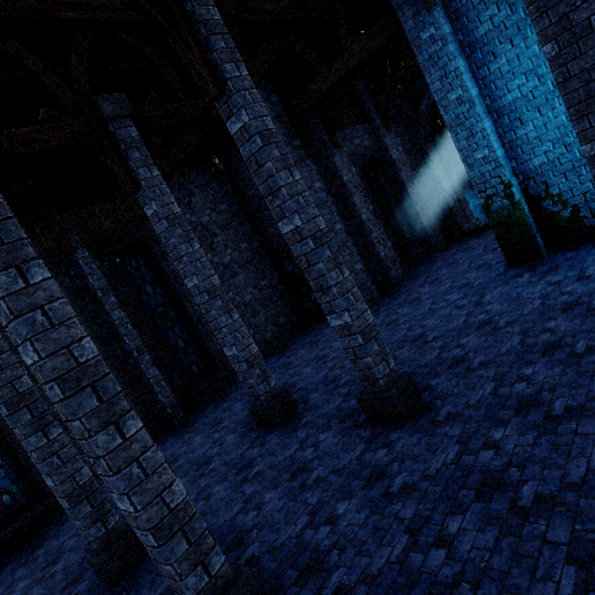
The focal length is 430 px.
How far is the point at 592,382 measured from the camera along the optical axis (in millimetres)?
5501

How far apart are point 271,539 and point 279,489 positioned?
1084 millimetres

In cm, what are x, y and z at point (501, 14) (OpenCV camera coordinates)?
(423, -591, 981)

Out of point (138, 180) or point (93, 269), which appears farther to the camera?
point (93, 269)

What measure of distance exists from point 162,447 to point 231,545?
20.6ft

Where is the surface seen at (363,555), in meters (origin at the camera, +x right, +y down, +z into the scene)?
(0.69, 2.73, 4.45)

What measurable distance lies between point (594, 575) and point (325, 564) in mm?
2447

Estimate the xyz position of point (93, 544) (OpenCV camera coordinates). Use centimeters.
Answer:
(-305, 370, 603)

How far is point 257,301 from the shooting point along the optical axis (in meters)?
15.6

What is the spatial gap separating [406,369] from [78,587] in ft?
22.4

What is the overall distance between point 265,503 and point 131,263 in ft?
30.7

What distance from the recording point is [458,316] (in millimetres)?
9973

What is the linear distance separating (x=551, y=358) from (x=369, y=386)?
2.61m

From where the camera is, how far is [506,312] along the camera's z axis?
8.87m

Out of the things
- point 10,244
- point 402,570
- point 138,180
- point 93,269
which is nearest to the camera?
point 10,244

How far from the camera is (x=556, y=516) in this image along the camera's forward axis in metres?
3.91

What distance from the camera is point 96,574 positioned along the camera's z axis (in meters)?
6.35

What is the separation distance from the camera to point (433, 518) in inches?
178

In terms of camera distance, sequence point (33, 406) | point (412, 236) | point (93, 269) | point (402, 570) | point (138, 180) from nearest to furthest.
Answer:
point (402, 570)
point (33, 406)
point (138, 180)
point (93, 269)
point (412, 236)

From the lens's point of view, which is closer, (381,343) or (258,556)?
(258,556)

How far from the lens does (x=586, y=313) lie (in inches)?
286

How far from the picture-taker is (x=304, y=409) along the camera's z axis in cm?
905

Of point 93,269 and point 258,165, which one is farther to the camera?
point 93,269
